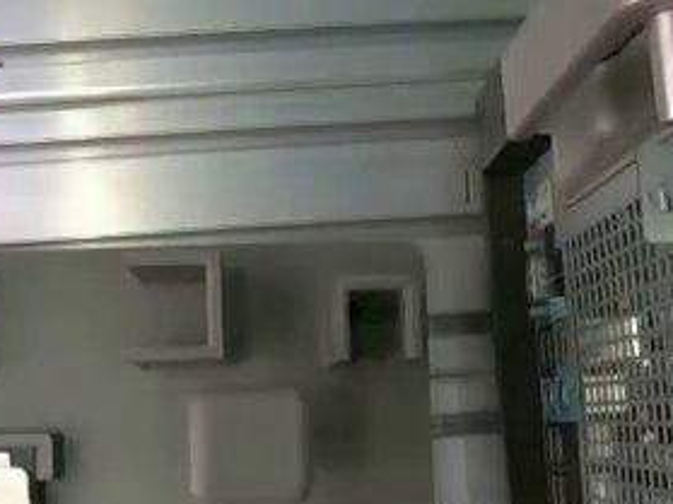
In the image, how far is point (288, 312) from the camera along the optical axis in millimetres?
371

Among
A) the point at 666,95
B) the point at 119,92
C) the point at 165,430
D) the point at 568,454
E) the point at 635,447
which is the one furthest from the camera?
the point at 119,92

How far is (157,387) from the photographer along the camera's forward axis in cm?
36.1

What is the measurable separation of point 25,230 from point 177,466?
110mm

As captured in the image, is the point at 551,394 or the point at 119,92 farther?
the point at 119,92

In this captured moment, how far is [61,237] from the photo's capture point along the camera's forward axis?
375 millimetres

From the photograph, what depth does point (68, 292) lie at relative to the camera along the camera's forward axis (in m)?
0.36

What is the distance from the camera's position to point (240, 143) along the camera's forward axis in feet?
1.27

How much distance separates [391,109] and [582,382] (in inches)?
5.48

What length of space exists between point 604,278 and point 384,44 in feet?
0.50

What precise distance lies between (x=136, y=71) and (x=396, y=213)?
0.12 meters

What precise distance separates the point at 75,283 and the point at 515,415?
0.575 ft

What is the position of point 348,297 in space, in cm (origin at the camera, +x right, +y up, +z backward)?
(0.4, -1.7, -33.8)

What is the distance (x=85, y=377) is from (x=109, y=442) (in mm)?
27

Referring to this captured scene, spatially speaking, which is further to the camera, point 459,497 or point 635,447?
point 459,497

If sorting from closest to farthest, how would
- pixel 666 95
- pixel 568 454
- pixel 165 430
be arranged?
1. pixel 666 95
2. pixel 568 454
3. pixel 165 430

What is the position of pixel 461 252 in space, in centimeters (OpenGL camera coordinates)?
(5.0, -0.1, -38.7)

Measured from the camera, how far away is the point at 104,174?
38.1 cm

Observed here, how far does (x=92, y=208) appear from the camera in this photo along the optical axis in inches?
14.88

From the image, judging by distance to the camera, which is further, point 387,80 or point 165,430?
point 387,80

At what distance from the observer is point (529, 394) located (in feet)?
1.19

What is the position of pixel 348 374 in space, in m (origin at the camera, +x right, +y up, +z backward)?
(0.005, -0.048, -0.368)

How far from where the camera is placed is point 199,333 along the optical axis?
0.36 meters
